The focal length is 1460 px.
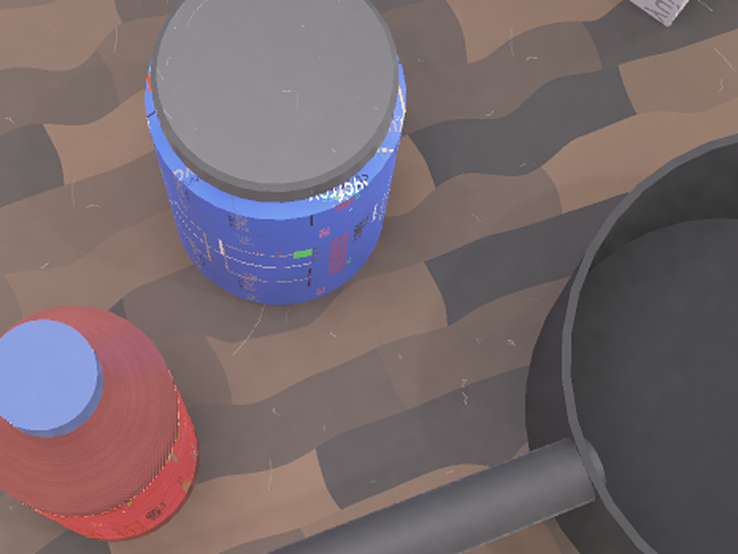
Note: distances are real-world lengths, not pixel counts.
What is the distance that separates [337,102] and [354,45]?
0.065 ft

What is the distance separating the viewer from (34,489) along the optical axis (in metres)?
0.425

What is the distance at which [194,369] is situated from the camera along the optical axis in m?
0.567

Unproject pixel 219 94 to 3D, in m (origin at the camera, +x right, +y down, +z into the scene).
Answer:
(-0.046, -0.056, 0.445)

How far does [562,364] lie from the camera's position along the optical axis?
1.566 ft

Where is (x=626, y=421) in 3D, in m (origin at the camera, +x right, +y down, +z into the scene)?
(0.099, 0.056, 0.566)

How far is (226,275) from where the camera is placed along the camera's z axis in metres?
0.543

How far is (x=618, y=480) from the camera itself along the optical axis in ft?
1.839

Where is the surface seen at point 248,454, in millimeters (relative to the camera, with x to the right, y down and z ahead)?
(-46, 68, 560)

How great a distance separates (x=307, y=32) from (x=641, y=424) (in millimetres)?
215

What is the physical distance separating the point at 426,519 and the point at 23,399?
13.5cm

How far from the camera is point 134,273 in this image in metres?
0.575

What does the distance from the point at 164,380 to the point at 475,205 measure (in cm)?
19.2

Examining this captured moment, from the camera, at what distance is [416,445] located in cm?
56.4

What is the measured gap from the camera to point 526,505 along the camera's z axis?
46.3 centimetres

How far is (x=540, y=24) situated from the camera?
610mm
